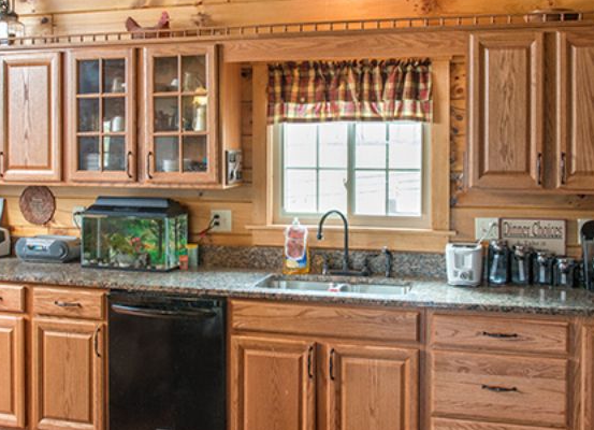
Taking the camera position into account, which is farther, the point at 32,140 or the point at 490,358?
the point at 32,140

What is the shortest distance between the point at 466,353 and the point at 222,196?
1.58m

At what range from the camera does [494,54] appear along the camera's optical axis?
2.75m

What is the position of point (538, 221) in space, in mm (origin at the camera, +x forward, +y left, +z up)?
(3024, -1203, -28)

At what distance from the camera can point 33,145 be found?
3518 millimetres

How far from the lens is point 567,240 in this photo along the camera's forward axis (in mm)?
2997

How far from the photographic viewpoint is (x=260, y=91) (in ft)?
11.0

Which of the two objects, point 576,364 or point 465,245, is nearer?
point 576,364

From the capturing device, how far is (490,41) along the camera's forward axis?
9.00ft

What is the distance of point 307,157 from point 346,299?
37.8 inches

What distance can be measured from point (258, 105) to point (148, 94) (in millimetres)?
574

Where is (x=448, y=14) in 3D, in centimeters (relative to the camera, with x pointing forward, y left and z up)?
(306, -78, 103)

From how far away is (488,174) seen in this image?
282cm

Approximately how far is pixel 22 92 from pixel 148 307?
4.77 ft

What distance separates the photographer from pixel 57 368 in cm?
328

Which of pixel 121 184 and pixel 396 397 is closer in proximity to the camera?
pixel 396 397

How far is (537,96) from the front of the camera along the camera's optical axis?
270 cm

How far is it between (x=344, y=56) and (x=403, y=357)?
143cm

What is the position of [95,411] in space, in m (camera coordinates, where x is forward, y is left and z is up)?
(3.23, 0.97, -0.93)

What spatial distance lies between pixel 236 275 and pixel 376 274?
28.4 inches

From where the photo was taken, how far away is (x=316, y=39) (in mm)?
2993
